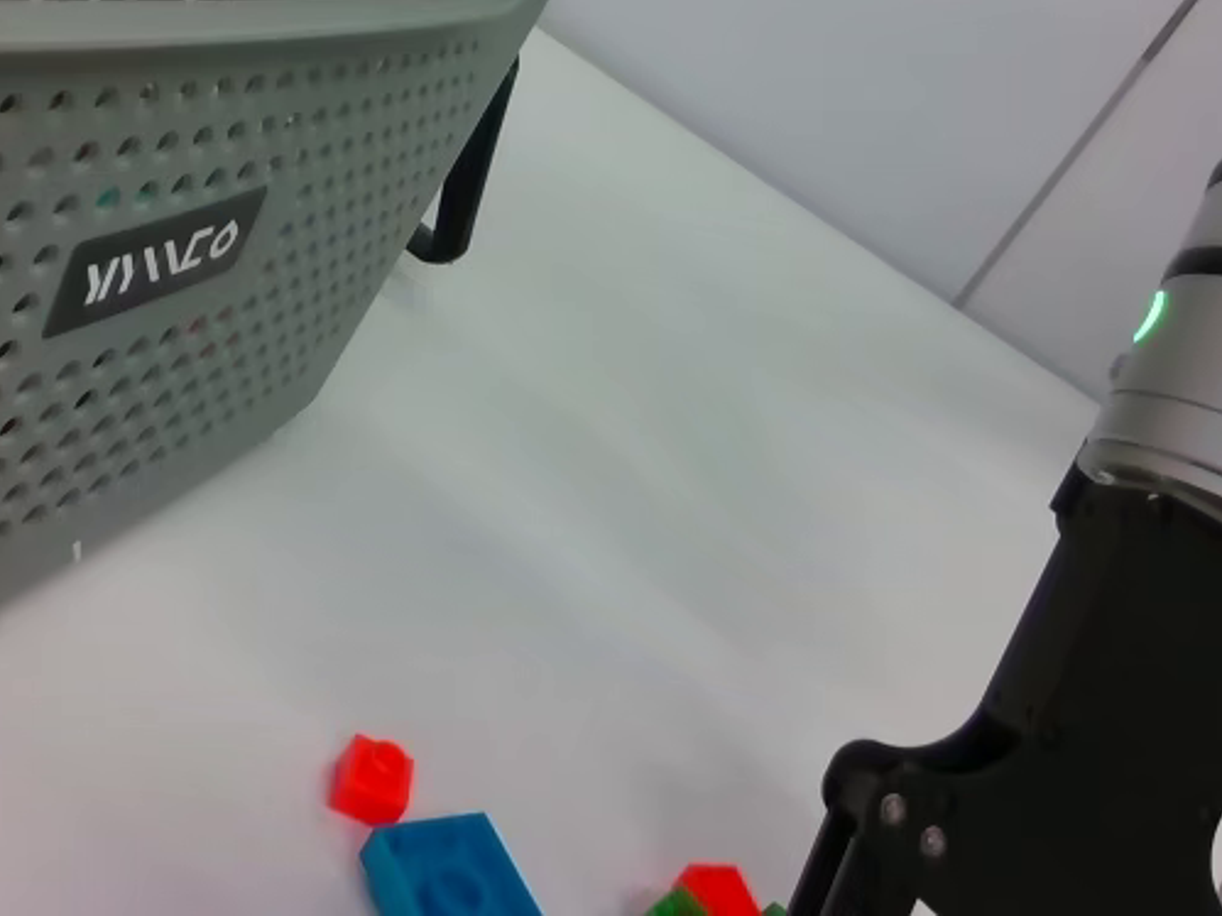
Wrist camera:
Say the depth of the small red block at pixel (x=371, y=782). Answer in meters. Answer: 0.333 m.
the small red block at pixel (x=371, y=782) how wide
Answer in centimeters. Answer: 1.7 cm.
